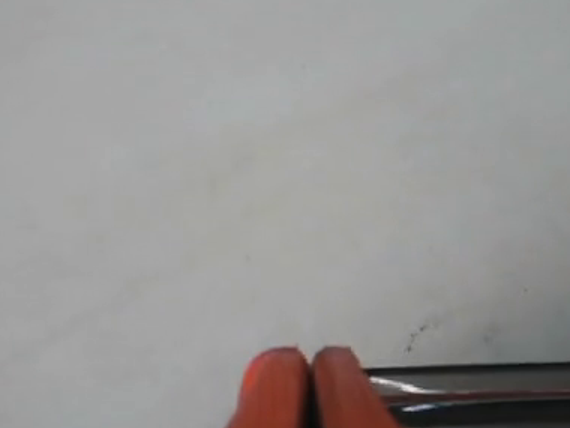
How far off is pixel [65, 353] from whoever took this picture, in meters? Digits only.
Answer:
0.278
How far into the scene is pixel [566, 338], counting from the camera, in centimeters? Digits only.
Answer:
28.9
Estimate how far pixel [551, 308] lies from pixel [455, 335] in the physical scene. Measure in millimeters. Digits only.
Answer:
42
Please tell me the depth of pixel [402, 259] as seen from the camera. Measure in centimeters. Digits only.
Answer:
30.6
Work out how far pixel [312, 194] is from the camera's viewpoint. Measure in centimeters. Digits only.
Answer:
32.3
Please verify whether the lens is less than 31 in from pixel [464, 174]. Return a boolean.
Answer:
true
